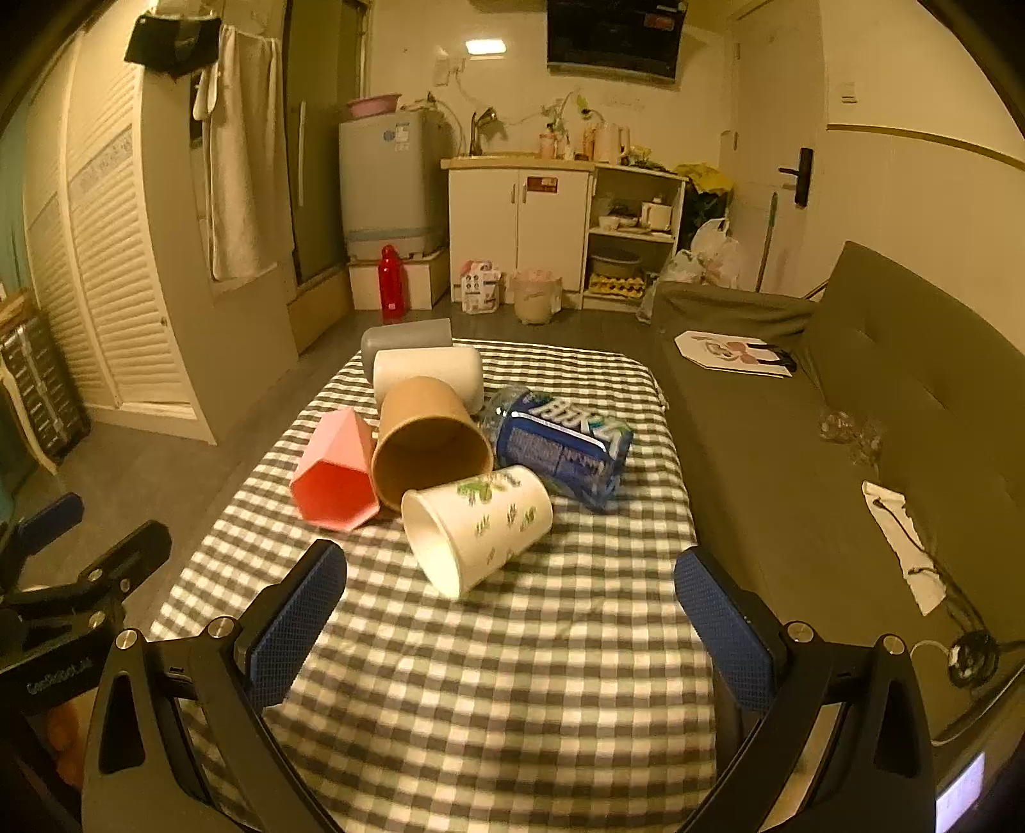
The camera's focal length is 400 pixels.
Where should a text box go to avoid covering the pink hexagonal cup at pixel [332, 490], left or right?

Right.

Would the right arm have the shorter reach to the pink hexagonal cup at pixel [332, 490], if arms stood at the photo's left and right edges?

No.

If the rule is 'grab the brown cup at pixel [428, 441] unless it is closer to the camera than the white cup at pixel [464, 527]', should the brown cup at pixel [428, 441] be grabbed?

Yes.

